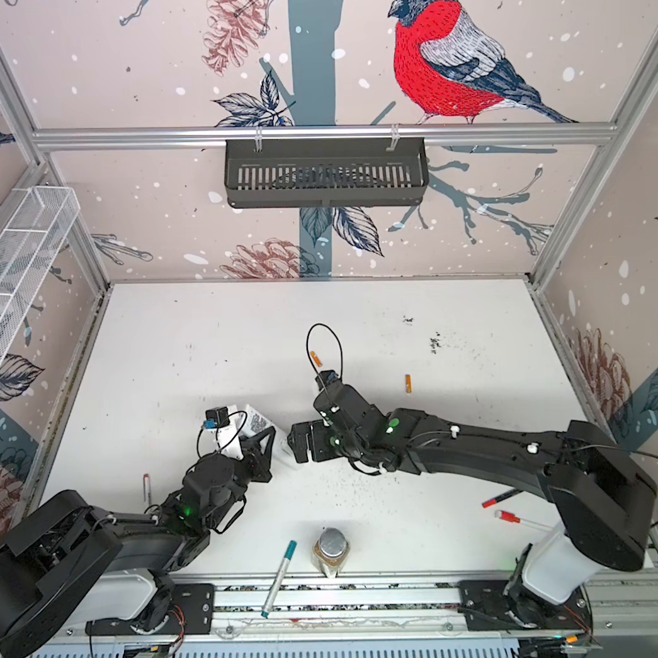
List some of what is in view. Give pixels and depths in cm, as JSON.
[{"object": "silver metal binder clip", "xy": [332, 546], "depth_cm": 70.7}]
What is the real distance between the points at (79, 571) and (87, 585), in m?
0.034
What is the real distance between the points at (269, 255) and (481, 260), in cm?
57.2
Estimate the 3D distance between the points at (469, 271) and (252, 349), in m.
0.651
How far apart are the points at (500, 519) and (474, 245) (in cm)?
69.1
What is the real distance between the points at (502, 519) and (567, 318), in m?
0.574
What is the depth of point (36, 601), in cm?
42.1
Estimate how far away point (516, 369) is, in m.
1.062
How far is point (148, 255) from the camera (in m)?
1.252
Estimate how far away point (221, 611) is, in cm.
75.8
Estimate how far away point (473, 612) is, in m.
0.733
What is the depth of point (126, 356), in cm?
110.9
